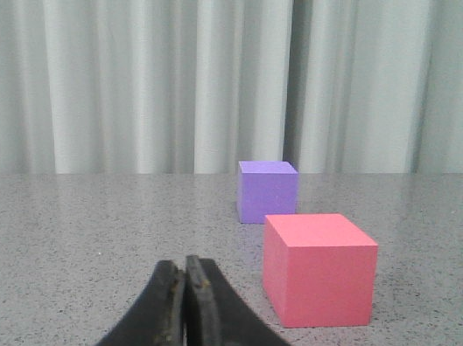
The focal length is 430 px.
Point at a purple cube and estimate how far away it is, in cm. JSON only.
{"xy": [267, 183], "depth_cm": 47.5}
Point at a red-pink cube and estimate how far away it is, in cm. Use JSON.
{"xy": [319, 259], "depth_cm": 28.4}
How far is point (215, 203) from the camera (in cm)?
56.7
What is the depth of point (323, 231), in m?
0.305
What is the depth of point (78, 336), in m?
0.289
